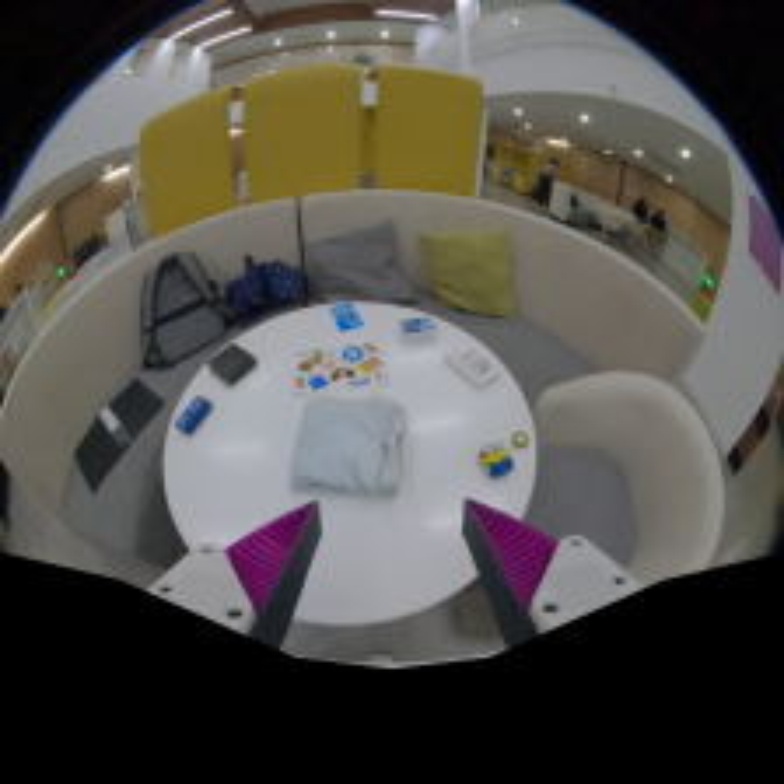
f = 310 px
- Can you measure the dark phone seen at (232, 362) to the backpack seen at (183, 309)? (Unit: cm) Round it. Answer in a sentence.
- The backpack lies at a distance from the dark phone of about 67 centimetres.
- Grasp planning: width of the pale grey towel? (Unit: cm) Round it. Answer in a sentence.
- To fit around the pale grey towel, the fingers should spread 19 centimetres.
- Seen from the camera, which is farther off, the round white table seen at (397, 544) or the white chair? Answer in a sentence.
- Of the round white table and the white chair, the one sitting further away is the white chair.
- Give me the range from the camera to the yellow cushion. (Unit: cm) Round it. Answer in a sentence.
- The estimated depth of the yellow cushion from the camera is 125 centimetres.
- The white box — depth? (Unit: cm) Round it. Answer in a sentence.
- The white box has a depth from the camera of 69 centimetres.
